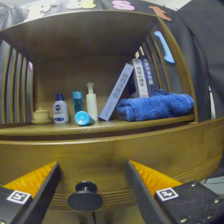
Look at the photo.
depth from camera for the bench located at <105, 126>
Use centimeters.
That's 24.7 centimeters.
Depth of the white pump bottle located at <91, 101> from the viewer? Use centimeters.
It's about 54.4 centimeters away.
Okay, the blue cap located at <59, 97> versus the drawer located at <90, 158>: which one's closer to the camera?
I'd say the drawer.
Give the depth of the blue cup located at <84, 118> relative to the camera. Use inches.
Depth: 10.5 inches.
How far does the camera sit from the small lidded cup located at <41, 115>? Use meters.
Looks like 0.469 meters.
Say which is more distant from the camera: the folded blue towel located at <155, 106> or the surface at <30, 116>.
That would be the surface at <30, 116>.
